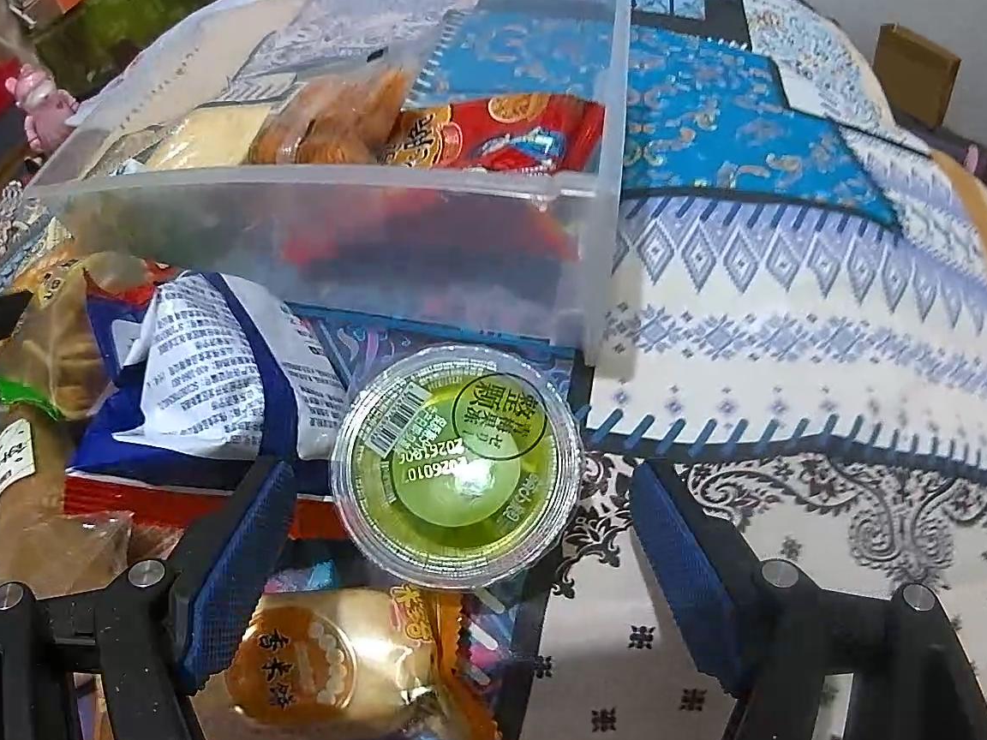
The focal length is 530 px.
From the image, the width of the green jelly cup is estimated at 5.6 centimetres.
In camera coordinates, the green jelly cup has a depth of 11.3 centimetres.
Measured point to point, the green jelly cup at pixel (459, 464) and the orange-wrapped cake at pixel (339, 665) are 5.4 centimetres apart.
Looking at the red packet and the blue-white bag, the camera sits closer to the blue-white bag.
